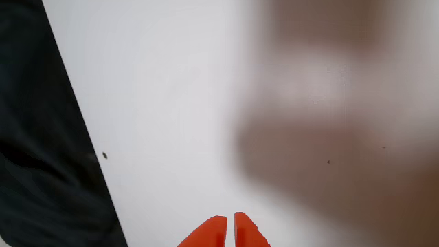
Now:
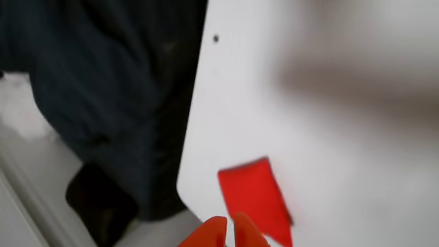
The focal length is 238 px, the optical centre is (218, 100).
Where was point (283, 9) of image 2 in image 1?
[136, 122]
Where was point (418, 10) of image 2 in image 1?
[242, 108]
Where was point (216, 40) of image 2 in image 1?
[106, 157]
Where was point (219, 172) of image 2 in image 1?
out of view
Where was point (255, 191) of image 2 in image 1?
out of view
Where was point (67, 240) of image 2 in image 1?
out of view
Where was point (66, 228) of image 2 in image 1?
out of view
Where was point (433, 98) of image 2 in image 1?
[312, 204]
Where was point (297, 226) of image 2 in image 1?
out of view
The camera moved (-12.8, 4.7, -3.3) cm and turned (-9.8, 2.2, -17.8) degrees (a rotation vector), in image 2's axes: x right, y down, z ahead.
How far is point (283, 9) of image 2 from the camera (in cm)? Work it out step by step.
Match in image 1: (136, 122)
Lens distortion: small
With the camera's turn undone = (136, 122) rotated by (9.8, -2.2, 17.8) degrees = (129, 54)
Disparity in x = 129 - 283 = -154 px
Pixels from centre = 129 - 218 = -89 px
Depth = (focal length * move right - pixels from centre * move ahead) / disparity = (238 * (-12.8) - (-89) * (-3.3)) / (-154) = (-3046.4 - 293.7) / (-154) = -3340.1 / (-154) = 21.7 cm
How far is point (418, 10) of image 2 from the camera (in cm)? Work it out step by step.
Match in image 1: (242, 108)
Lens distortion: small
With the camera's turn undone = (242, 108) rotated by (9.8, -2.2, 17.8) degrees = (236, 73)
Disparity in x = 236 - 418 = -182 px
Pixels from centre = 236 - 218 = 18 px
Depth = (focal length * move right - pixels from centre * move ahead) / disparity = (238 * (-12.8) - 18 * (-3.3)) / (-182) = (-3046.4 - (-59.4)) / (-182) = -2987 / (-182) = 16.4 cm
